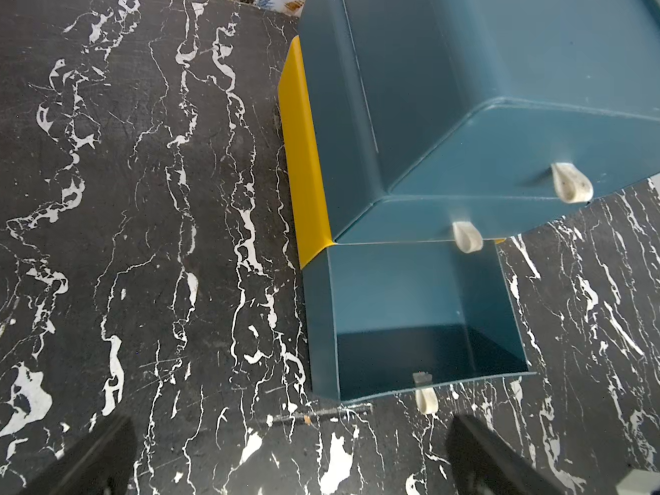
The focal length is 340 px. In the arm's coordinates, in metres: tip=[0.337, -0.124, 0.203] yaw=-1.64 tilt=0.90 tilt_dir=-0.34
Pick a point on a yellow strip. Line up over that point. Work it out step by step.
Yellow strip: pixel (309, 207)
Where the gripper would land: (217, 406)
Gap right in the picture ≈ 0.058 m
Gap up in the picture ≈ 0.145 m
Picture right, in the arm's axes = (cos(yaw), sin(yaw)) = (cos(-1.64), sin(-1.64)) = (-0.069, -0.998)
Picture up, in the arm's axes = (-sin(yaw), cos(yaw)) = (0.998, -0.069)
Move = gap right * picture right + gap up * picture up = 0.058 * (-0.069, -0.998) + 0.145 * (0.998, -0.069) = (0.141, -0.068) m
Target = tip + move = (0.337, -0.124) + (0.141, -0.068) = (0.478, -0.192) m
Length of the move = sqrt(0.141^2 + (-0.068)^2) = 0.157 m
Lined up already (within 0.02 m)? 0.157 >= 0.02, so no
